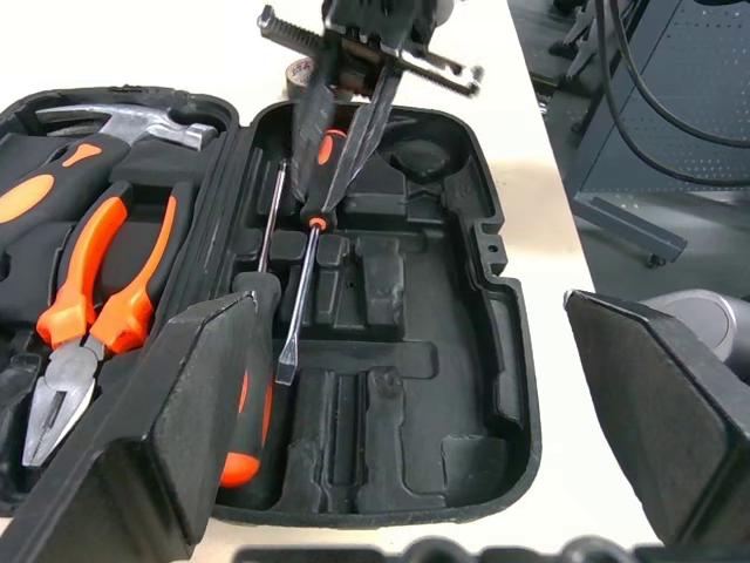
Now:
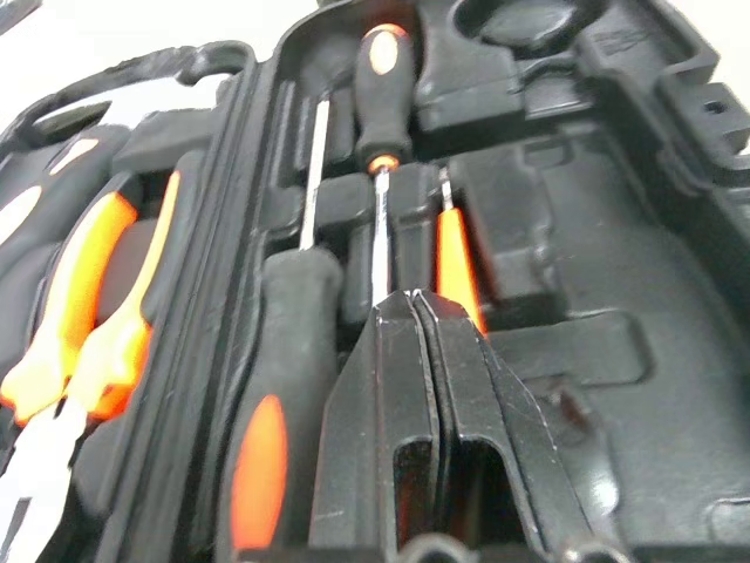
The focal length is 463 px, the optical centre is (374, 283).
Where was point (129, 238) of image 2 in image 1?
[123, 232]
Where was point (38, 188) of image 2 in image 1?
[50, 176]
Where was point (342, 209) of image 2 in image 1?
[288, 252]
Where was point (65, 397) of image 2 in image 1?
[87, 333]
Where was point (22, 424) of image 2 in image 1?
[54, 346]
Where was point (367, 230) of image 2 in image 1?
[301, 268]
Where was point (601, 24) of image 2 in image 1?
[458, 175]
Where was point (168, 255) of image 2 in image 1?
[167, 255]
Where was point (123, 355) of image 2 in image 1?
[135, 314]
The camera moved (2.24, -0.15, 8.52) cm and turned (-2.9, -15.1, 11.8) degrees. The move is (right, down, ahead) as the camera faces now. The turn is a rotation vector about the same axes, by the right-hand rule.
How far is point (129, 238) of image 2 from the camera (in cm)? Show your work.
Same point in image 1: (123, 232)
Lens distortion: small
Corrected for the turn = (123, 232) rotated by (2.9, 15.1, -11.8) degrees = (256, 250)
Shift in x = 256 - 129 = 127 px
Pixels from centre = 256 - 374 = -118 px
Depth = (focal length · move right - pixels from centre · move ahead) / shift = (463 · 2.24 - (-118) · 8.52) / 127 = (1037.12 - (-1005.36)) / 127 = 2042.48 / 127 = 16.1 cm
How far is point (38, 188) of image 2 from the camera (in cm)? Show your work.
Same point in image 1: (50, 176)
Lens distortion: small
Corrected for the turn = (50, 176) rotated by (2.9, 15.1, -11.8) degrees = (189, 216)
Shift in x = 189 - 38 = 151 px
Pixels from centre = 189 - 374 = -185 px
Depth = (focal length · move right - pixels from centre · move ahead) / shift = (463 · 2.24 - (-185) · 8.52) / 151 = (1037.12 - (-1576.2)) / 151 = 2613.32 / 151 = 17.3 cm
